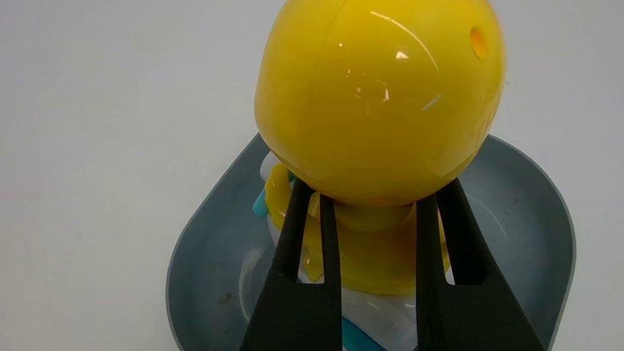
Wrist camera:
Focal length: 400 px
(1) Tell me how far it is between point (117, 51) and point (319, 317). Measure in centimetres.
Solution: 23.5 centimetres
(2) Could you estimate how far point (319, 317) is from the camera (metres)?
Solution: 0.074 metres
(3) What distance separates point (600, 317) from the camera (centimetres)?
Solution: 15.1 centimetres
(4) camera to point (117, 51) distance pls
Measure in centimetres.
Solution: 25.0 centimetres
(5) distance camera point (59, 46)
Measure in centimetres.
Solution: 25.8 centimetres
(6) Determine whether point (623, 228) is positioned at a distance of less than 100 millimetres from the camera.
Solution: no
